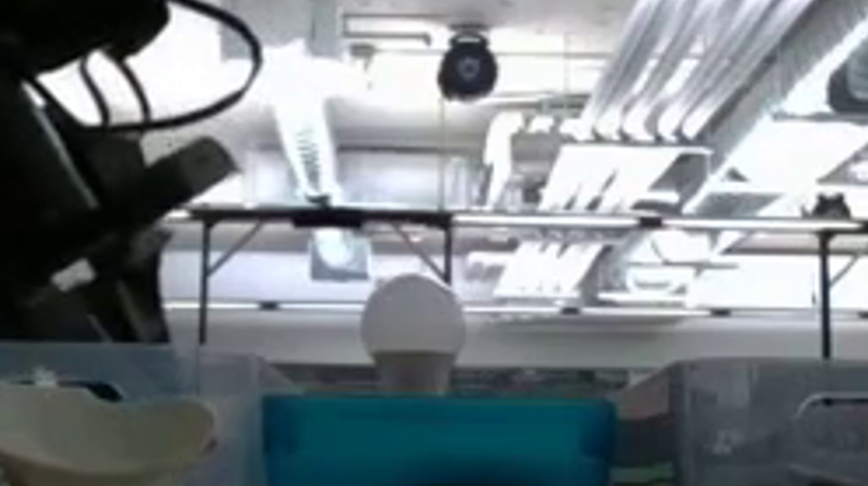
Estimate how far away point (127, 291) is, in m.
0.525
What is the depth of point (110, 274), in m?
0.494
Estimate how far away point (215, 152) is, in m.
0.498
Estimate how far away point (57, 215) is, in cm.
50.2
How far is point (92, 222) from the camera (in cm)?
51.4
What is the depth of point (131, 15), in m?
0.535
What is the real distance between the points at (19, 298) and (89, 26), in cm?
12.9
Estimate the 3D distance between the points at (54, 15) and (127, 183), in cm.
9.5
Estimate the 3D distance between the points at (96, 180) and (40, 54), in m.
0.067
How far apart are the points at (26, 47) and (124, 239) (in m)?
0.102
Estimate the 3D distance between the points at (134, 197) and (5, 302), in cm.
9.8
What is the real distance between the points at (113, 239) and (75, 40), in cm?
9.5
